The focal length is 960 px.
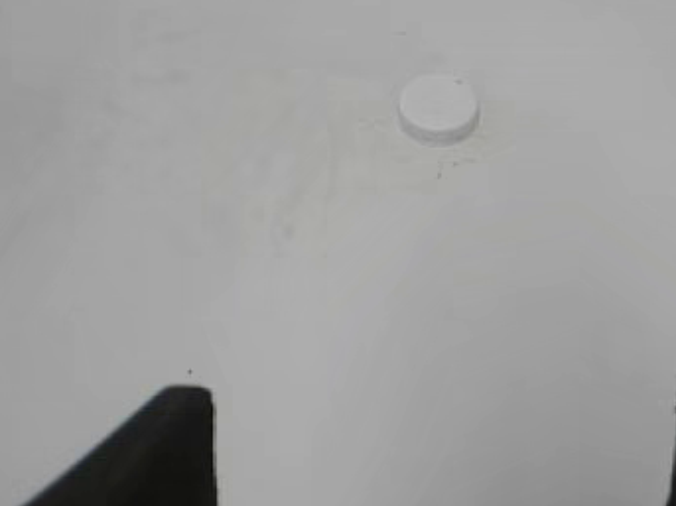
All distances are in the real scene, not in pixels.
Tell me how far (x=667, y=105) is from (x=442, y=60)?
0.388ft

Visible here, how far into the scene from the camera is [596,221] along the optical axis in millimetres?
433

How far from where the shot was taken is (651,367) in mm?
386

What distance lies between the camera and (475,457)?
36.8 centimetres

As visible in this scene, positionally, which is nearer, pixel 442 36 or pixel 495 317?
pixel 495 317

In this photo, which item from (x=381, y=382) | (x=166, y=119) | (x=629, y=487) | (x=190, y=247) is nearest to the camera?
(x=629, y=487)

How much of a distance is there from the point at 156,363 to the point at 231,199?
8.9cm

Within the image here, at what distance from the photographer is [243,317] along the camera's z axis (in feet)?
1.364

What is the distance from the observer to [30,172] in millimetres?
474

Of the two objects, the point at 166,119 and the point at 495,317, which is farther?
the point at 166,119

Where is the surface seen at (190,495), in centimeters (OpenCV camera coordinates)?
(-1.6, 2.7, 11.1)

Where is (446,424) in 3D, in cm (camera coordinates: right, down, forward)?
(4.2, 6.8, 37.8)

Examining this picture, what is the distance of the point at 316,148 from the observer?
471 mm

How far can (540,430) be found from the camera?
37.3cm

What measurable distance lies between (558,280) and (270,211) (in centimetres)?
13.5

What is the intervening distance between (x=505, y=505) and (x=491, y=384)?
0.051m

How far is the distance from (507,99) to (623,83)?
62 millimetres

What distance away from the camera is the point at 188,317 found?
0.418 metres

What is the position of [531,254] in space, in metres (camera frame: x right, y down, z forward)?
(0.086, 0.001, 0.424)

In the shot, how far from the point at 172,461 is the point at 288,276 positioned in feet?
1.058

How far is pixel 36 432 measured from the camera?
1.282ft

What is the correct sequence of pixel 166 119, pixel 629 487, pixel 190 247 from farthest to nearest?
pixel 166 119
pixel 190 247
pixel 629 487
